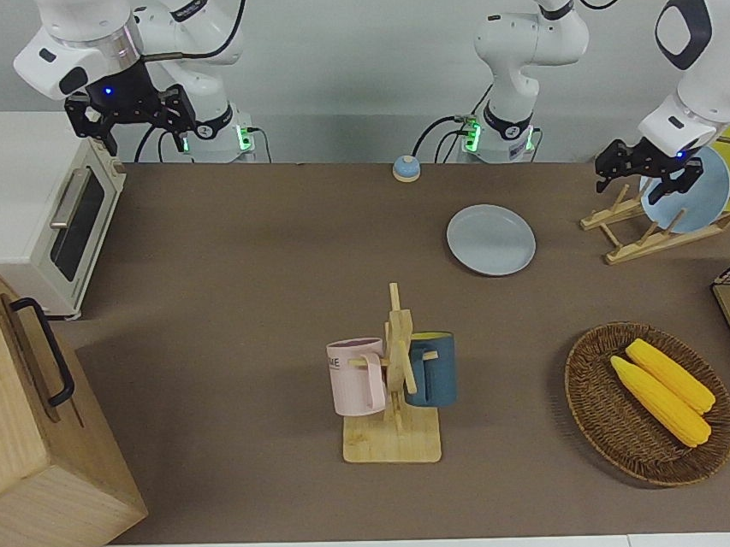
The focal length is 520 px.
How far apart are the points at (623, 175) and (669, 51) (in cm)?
20.1
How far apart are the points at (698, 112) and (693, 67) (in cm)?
5.8
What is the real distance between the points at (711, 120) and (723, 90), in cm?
4.8
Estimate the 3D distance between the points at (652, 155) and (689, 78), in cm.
12.2
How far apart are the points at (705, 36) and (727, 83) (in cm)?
6.6
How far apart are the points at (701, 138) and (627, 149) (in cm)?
11.2
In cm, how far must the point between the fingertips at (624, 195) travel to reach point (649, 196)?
4.3
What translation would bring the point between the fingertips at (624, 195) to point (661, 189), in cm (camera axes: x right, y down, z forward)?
4.6, -0.6, -3.4
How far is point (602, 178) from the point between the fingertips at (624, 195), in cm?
6.7
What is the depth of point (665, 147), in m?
0.711
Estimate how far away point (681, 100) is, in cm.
71.0
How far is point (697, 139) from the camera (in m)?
0.716
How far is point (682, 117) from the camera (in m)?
0.712
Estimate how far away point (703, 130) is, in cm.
70.4
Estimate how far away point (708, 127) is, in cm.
70.4
